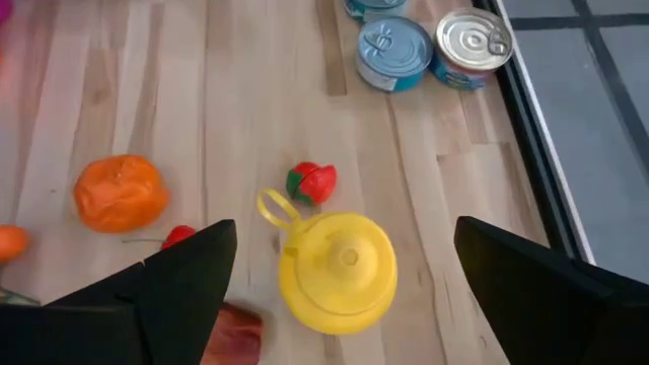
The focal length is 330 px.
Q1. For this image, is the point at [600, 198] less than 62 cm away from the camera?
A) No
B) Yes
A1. A) No

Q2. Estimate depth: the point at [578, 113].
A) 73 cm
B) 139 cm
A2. B) 139 cm

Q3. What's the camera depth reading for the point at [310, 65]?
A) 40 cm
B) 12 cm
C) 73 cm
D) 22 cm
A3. A) 40 cm

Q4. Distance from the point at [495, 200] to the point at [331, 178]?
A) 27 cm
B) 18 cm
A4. B) 18 cm

